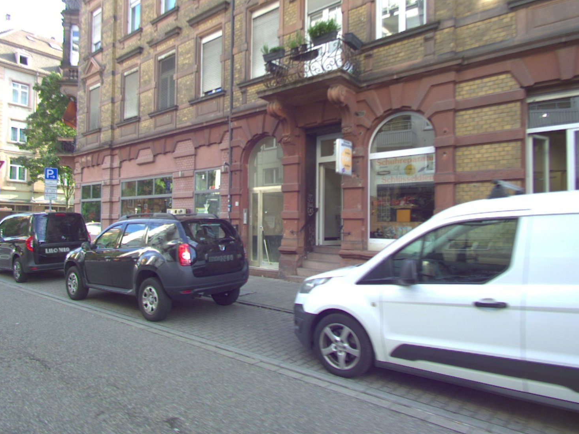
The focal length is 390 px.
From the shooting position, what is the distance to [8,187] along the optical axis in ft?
111

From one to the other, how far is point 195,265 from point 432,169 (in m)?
5.76

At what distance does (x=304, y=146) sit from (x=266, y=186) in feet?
8.12

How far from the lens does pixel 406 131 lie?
1228 cm

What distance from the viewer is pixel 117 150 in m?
15.5

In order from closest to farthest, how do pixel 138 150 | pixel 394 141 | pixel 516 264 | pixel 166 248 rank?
pixel 516 264 < pixel 166 248 < pixel 394 141 < pixel 138 150

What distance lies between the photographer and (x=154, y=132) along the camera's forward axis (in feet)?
45.7

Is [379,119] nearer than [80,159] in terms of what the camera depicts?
Yes

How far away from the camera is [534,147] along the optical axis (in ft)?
25.0

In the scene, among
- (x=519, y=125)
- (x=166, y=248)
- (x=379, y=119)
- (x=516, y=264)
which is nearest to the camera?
(x=516, y=264)

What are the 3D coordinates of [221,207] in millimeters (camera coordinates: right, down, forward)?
(-2065, -272, 11794)

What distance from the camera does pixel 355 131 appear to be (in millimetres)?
8972

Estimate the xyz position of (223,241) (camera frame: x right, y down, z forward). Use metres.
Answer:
(-1.07, 0.38, 6.26)

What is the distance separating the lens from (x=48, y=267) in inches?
375

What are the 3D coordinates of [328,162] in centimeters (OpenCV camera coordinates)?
(98, -139, 1045)

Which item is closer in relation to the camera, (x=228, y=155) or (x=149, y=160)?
(x=228, y=155)

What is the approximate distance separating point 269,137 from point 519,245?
27.3ft

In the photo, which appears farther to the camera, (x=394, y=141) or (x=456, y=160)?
(x=394, y=141)

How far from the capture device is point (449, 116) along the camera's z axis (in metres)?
7.98

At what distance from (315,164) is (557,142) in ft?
18.4

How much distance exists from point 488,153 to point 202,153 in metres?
8.13

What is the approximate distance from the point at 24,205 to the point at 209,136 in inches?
1195

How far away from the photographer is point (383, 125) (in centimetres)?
902
